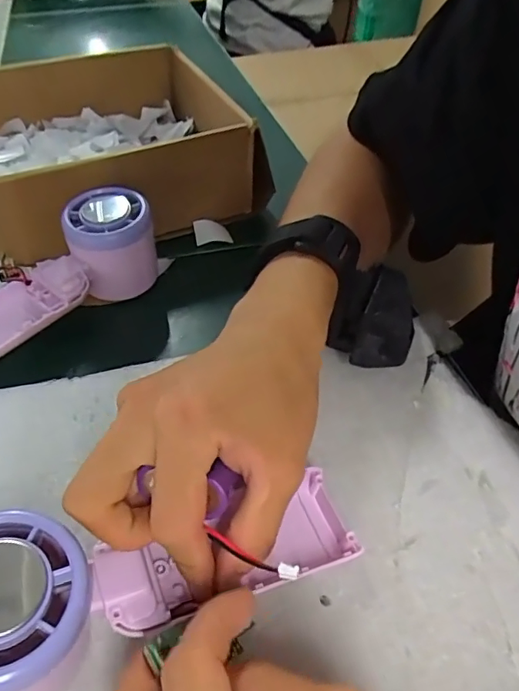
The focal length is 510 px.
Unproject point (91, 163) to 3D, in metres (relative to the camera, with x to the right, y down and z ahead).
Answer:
(-0.109, -0.116, 0.322)

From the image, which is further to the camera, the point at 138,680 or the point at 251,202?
the point at 251,202

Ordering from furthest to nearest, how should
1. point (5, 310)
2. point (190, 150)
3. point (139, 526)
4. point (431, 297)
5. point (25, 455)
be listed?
1. point (431, 297)
2. point (190, 150)
3. point (5, 310)
4. point (25, 455)
5. point (139, 526)

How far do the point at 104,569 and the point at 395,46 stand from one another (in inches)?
40.12

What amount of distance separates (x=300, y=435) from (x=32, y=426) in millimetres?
145

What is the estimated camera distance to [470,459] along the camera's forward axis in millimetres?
256

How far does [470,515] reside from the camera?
0.24 meters

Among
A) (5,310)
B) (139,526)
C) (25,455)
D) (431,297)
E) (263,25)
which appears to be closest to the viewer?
(139,526)

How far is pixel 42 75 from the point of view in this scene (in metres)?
0.46

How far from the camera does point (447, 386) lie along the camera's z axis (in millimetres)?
291

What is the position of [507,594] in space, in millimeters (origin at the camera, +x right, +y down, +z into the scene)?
(99, 102, 213)

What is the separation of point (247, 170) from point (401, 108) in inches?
4.67

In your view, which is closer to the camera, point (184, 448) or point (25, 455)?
point (184, 448)

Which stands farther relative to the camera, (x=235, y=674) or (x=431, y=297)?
(x=431, y=297)

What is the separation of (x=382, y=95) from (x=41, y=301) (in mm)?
246

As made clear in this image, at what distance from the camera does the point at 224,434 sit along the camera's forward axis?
182 millimetres

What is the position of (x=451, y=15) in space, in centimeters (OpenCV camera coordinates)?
(9.6, -16.8, 27.7)

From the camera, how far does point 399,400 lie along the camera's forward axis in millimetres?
284

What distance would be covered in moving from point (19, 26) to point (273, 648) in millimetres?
934

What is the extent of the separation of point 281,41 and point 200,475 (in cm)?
122.4

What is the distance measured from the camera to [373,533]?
22.9 cm

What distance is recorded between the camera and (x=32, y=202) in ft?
1.06

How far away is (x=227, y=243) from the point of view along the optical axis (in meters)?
0.39
